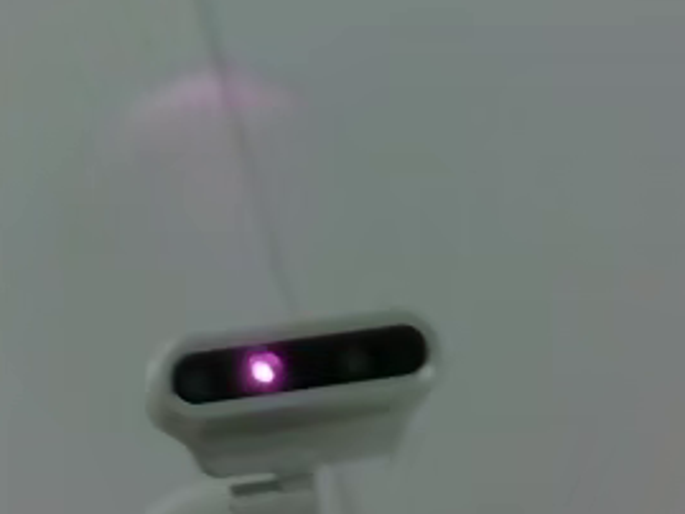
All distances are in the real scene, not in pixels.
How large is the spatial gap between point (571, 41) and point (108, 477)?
388 mm

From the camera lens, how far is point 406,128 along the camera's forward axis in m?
0.94

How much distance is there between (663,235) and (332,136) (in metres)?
0.21

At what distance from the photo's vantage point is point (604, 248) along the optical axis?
0.94 metres

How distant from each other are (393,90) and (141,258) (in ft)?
0.61

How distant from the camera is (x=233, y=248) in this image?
91.3cm

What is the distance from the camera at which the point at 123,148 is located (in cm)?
91.7

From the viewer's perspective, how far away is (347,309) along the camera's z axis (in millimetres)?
913

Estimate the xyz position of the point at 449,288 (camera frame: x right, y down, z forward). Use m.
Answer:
(0.064, 0.019, 0.923)

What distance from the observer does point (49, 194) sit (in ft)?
2.98

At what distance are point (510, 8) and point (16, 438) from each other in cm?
39.9

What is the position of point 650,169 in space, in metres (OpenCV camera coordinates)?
(0.186, -0.054, 0.952)

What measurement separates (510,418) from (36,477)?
276 mm

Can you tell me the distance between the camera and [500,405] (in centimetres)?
91.2

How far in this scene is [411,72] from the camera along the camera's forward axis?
0.95 m

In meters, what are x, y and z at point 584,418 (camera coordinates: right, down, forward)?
(0.141, 0.094, 0.916)

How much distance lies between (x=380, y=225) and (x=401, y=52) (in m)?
0.11

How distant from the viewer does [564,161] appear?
0.95 meters
